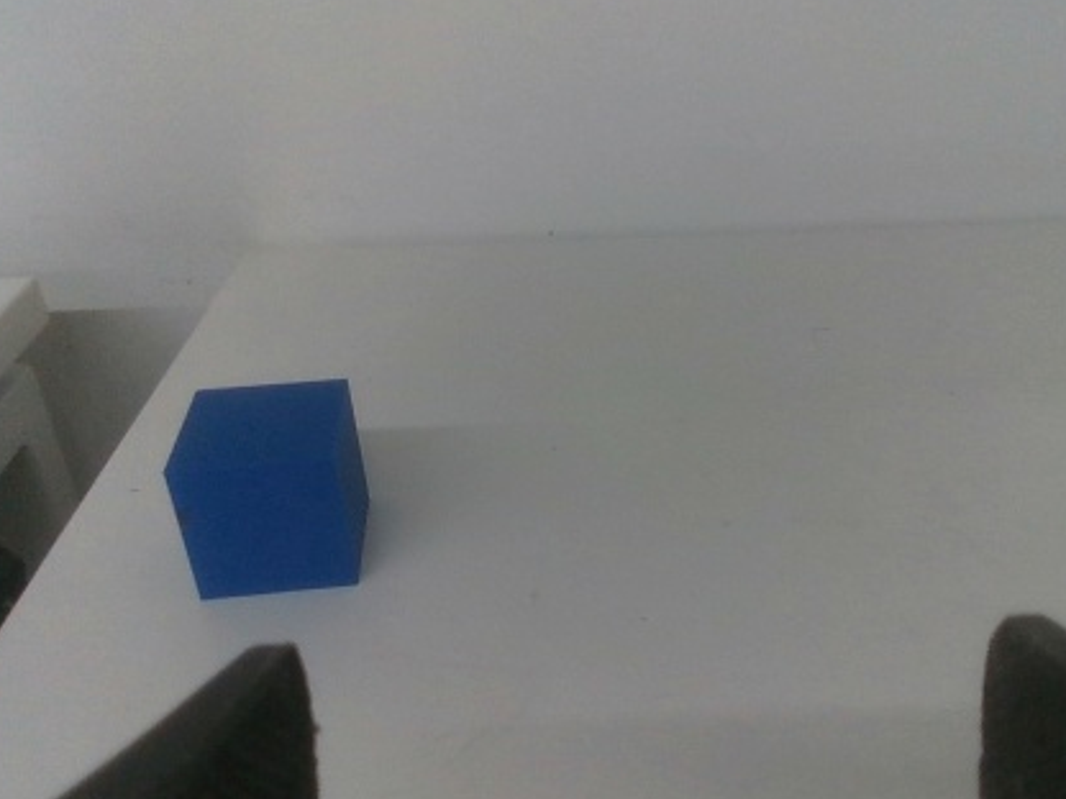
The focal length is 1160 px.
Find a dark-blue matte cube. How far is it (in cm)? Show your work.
Position in the image: (267, 472)
Opposite edges: (257, 387), (276, 589)
Size in the image = sqrt((276 - 257)^2 + (589 - 387)^2) = 203 px
Physical size ≈ 6.9 cm
Distance from the camera = focal length * physical size / size in the image = 1160 * 6.9 / 203 = 39.4 cm
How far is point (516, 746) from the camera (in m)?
0.32
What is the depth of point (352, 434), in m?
0.40
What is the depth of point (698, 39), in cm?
57.7
